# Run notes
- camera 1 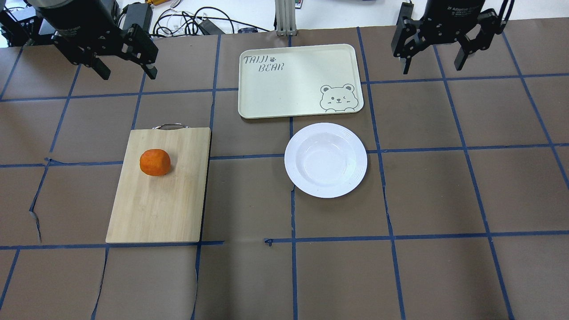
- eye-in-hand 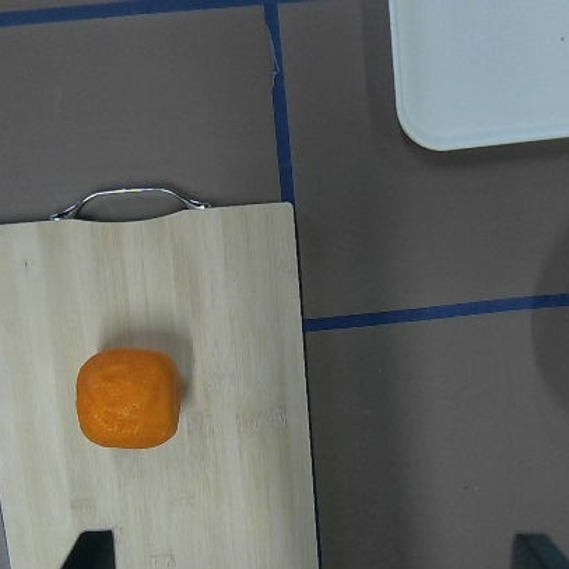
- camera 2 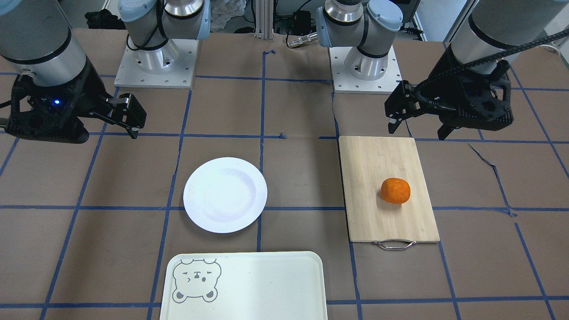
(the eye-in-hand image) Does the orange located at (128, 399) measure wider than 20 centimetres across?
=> No.
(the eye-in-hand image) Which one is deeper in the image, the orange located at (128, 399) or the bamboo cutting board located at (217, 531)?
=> The bamboo cutting board, by depth.
